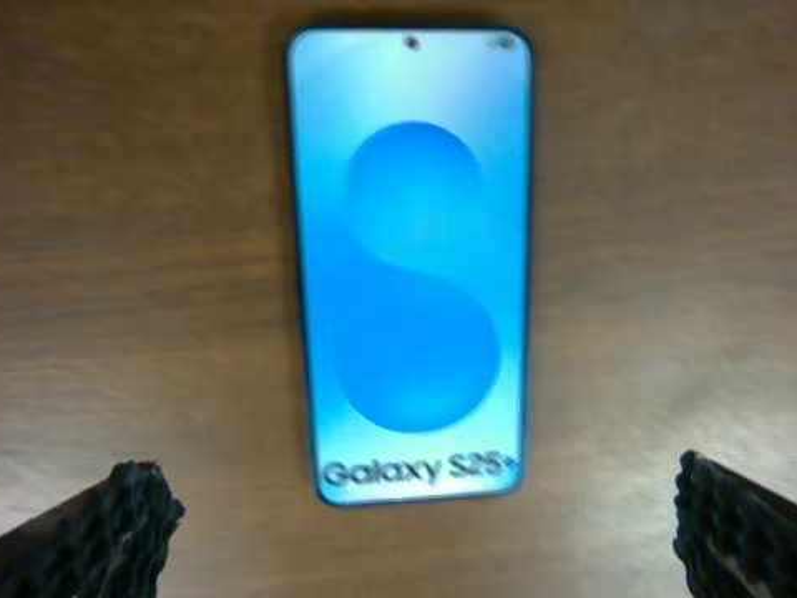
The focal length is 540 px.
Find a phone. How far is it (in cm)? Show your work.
Pixel: (407, 97)
Opposite edges: (301, 268), (526, 256)
Apparent span = sqrt((526 - 301)^2 + (268 - 256)^2) = 225 px
True span ≈ 7.4 cm
Depth = focal length * true span / apparent span = 540 * 7.4 / 225 = 17.8 cm
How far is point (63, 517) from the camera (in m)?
0.071
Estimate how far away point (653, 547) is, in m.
0.222
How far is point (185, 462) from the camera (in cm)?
18.8
